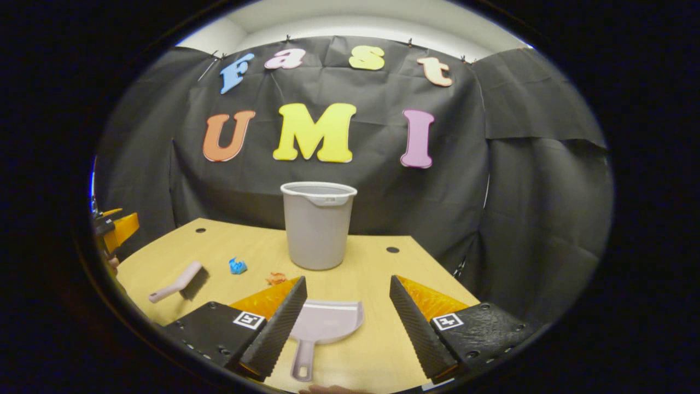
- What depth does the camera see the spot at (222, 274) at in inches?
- 12.9 in
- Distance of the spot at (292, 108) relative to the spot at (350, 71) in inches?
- 13.0 in
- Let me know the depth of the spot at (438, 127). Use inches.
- 25.6 in
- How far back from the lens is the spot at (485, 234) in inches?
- 28.1 in
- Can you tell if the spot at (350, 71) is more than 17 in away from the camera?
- yes
